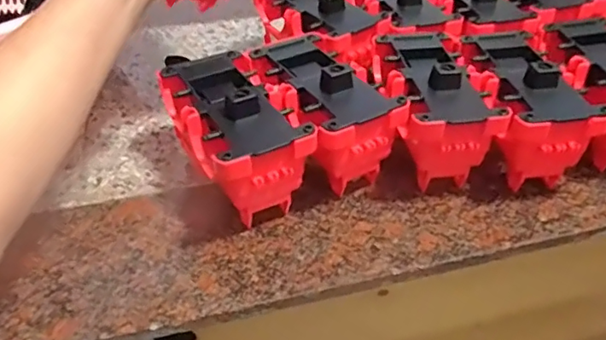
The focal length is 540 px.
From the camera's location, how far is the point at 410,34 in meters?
0.52

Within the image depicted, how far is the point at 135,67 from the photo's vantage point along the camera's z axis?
64.4cm

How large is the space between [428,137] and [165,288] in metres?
0.23

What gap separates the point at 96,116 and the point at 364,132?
293 mm

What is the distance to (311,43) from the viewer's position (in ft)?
1.68

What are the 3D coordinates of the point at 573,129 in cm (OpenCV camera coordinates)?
(21.3, -3.1, 41.6)

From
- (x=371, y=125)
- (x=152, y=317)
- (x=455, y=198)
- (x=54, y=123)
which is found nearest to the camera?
(x=54, y=123)

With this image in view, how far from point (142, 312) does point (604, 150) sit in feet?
1.34

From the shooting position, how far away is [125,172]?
1.650 feet

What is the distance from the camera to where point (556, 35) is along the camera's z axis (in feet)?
1.74

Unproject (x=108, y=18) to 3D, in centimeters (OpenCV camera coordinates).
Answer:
(-12.5, -9.8, 35.3)

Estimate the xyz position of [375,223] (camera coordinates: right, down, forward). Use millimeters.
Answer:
(61, 45, 450)

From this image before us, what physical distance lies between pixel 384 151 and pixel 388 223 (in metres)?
0.06

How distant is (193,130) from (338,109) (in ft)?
0.39

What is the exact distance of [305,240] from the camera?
1.433ft

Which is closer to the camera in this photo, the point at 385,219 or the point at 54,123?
the point at 54,123

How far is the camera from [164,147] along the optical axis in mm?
529

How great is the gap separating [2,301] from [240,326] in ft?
0.69

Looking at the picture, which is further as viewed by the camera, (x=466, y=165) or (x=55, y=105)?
(x=466, y=165)

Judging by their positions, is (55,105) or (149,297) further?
(149,297)

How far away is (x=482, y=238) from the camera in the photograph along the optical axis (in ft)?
1.43

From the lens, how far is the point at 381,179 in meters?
0.49

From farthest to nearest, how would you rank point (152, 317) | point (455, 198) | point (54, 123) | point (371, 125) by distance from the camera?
point (455, 198)
point (371, 125)
point (152, 317)
point (54, 123)
